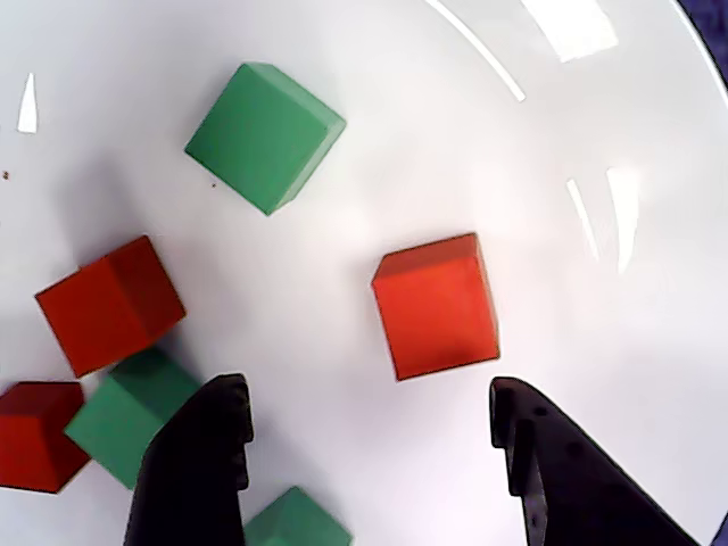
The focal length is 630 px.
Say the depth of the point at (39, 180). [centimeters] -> Around 14 centimeters.
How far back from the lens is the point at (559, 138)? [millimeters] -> 136 millimeters or so.
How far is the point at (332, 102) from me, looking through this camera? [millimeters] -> 138 millimeters from the camera.
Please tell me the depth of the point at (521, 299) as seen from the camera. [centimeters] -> Roughly 14 centimeters.
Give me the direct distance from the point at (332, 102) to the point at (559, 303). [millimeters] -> Close to 70 millimeters.
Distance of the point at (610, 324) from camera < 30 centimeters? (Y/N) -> Y
